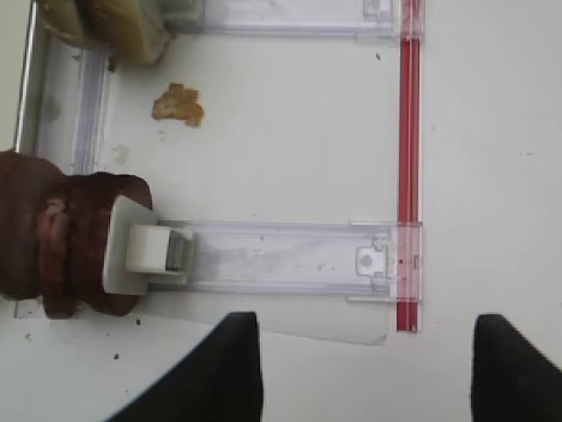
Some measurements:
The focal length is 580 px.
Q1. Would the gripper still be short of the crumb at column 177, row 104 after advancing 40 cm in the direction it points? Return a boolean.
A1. False

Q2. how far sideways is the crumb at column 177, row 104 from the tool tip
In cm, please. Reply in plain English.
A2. Should be 9.6 cm to the left.

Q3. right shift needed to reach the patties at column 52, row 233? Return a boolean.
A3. False

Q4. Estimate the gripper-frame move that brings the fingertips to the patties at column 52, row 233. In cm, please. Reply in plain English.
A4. It's 12.3 cm to the left, 2.4 cm down and 11.2 cm forward.

